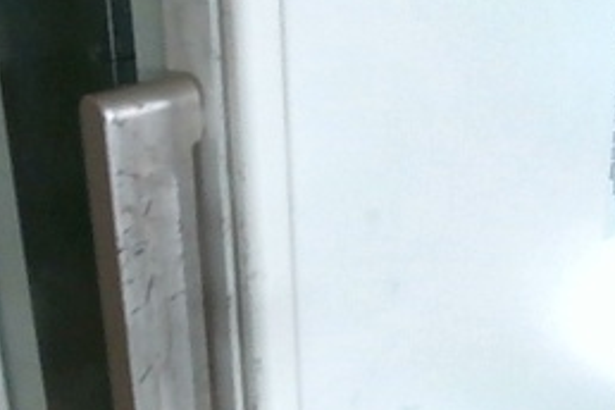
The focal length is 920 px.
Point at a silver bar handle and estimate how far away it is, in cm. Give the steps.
Location: (148, 296)
Endpoints: (102, 312), (204, 305)
Apparent size = √((204 - 102)² + (312 - 305)²) = 102 px
Physical size ≈ 2.5 cm
Distance = focal length · physical size / apparent size = 920 · 2.5 / 102 = 22.5 cm
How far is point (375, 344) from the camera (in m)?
0.262
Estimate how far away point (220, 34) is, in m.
0.210
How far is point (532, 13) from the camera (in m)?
0.279
